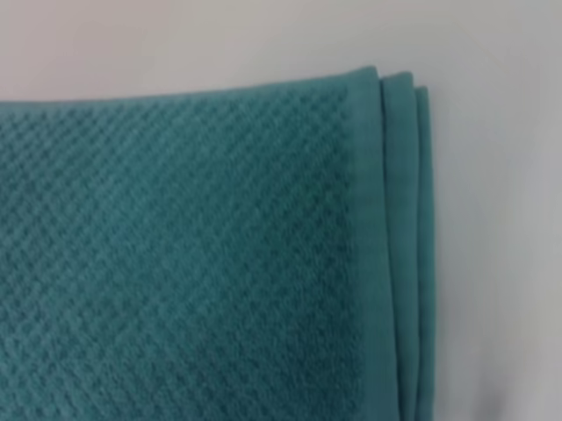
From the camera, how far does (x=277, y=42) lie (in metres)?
0.26

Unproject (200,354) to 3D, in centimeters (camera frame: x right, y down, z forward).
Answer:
(-2.7, 6.2, 22.6)

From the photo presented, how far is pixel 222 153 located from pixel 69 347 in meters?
0.10

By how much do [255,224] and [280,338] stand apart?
0.05m

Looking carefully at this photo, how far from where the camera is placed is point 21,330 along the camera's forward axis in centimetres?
23.4

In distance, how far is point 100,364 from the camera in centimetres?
22.7

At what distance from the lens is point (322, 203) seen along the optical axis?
0.774 feet

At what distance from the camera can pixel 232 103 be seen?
0.826 feet

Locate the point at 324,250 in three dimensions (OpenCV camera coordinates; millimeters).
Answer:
(24, 19, 231)

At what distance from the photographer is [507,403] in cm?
22.9

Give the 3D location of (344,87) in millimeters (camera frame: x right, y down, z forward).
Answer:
(36, -54, 251)

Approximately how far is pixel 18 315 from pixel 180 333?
0.234 feet

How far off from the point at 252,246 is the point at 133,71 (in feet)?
0.34

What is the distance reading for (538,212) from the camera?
24.2cm

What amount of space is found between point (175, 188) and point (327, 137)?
72 mm

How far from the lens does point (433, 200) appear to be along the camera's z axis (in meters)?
0.24

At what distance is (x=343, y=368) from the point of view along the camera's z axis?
8.79 inches

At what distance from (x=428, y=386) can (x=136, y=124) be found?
171 mm
